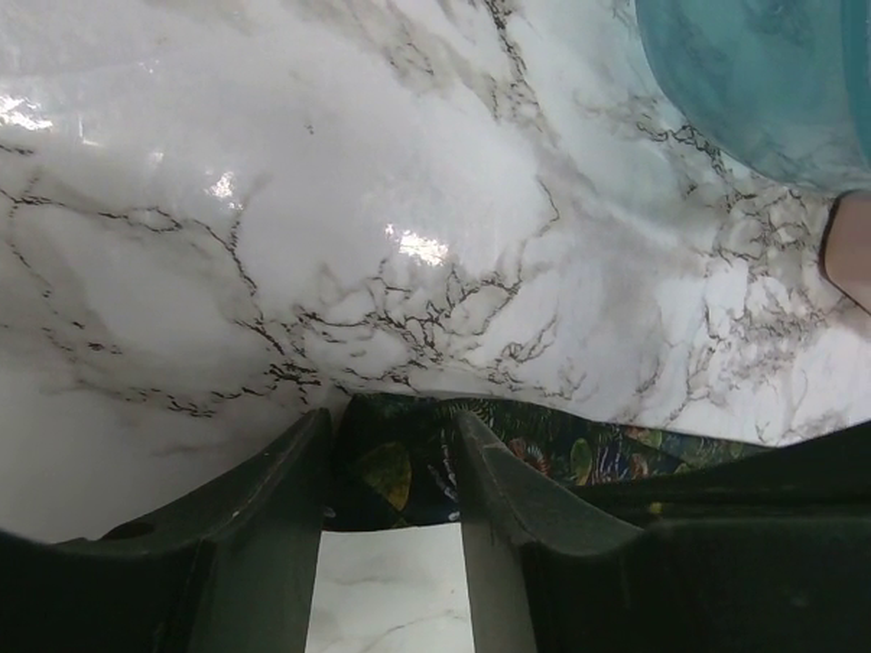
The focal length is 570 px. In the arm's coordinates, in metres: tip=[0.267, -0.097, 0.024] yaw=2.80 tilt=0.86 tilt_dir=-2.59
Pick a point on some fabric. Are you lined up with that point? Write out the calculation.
Fabric: pixel (395, 480)
Going straight down, the gripper lands at: (368, 414)
Error right in the picture ≈ 0.004 m
Error up in the picture ≈ -0.019 m
Picture right, in the arm's axes = (cos(yaw), sin(yaw)) = (cos(2.80), sin(2.80)) = (-0.942, 0.335)
Picture up, in the arm's axes = (-sin(yaw), cos(yaw)) = (-0.335, -0.942)
Move = error right · picture right + error up · picture up = 0.004 · (-0.942, 0.335) + (-0.019) · (-0.335, -0.942) = (0.003, 0.019) m
Target = tip + move = (0.267, -0.097) + (0.003, 0.019) = (0.270, -0.078) m
Distance to move = √(0.003² + 0.019²) = 0.019 m
Lined up (within 0.02 m)? 0.019 < 0.02, so yes
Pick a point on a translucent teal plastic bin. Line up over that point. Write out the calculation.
Translucent teal plastic bin: pixel (766, 75)
Going straight down, the gripper lands at: (368, 414)
Error right in the picture ≈ 0.093 m
Error up in the picture ≈ 0.089 m
Picture right, in the arm's axes = (cos(yaw), sin(yaw)) = (cos(2.80), sin(2.80)) = (-0.942, 0.335)
Picture up, in the arm's axes = (-sin(yaw), cos(yaw)) = (-0.335, -0.942)
Move = error right · picture right + error up · picture up = 0.093 · (-0.942, 0.335) + 0.089 · (-0.335, -0.942) = (-0.117, -0.053) m
Target = tip + move = (0.267, -0.097) + (-0.117, -0.053) = (0.150, -0.150) m
Distance to move = √((-0.117)² + (-0.053)²) = 0.128 m
Lined up already (within 0.02 m)? 0.128 ≥ 0.02, so no
